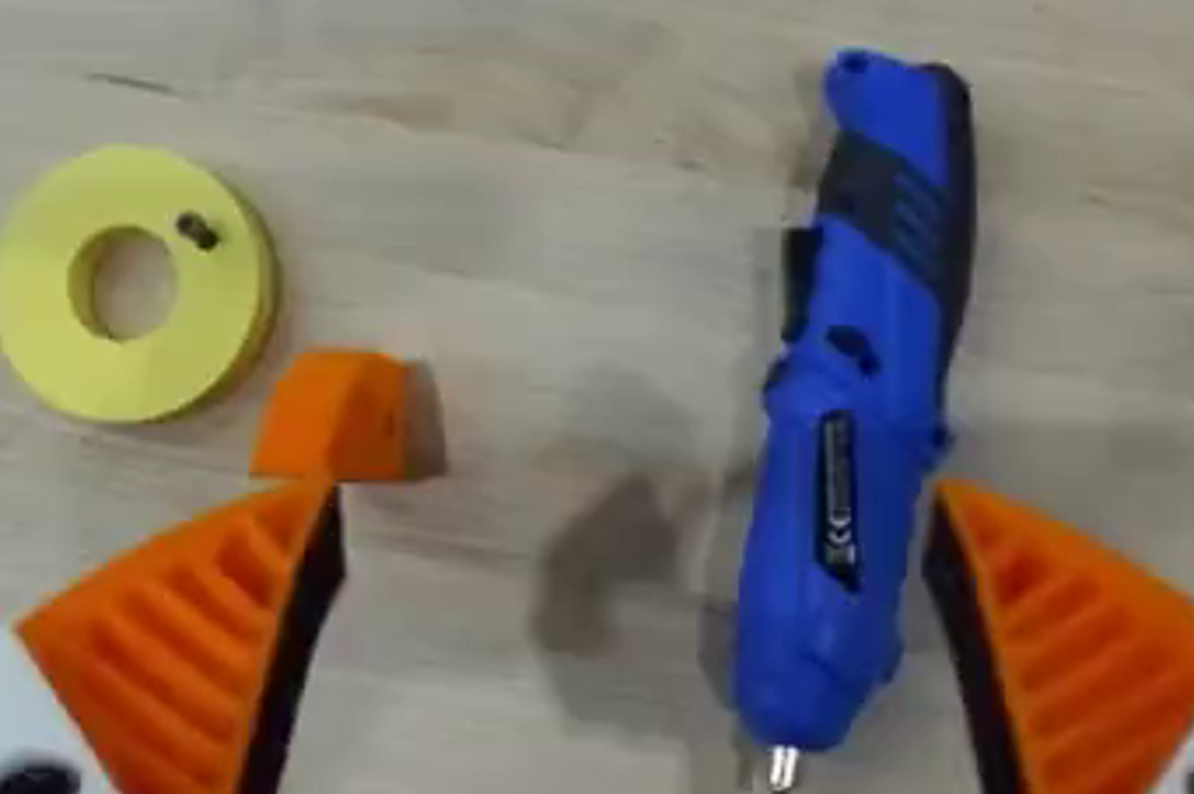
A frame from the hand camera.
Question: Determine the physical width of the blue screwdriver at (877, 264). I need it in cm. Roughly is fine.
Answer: 5

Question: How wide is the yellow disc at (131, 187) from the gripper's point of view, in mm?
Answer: 91

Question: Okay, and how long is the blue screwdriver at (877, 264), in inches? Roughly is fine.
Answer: 8

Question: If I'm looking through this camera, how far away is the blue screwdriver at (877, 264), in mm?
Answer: 365

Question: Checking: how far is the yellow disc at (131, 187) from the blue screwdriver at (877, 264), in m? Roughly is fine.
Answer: 0.24

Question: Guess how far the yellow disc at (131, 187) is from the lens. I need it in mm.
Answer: 410

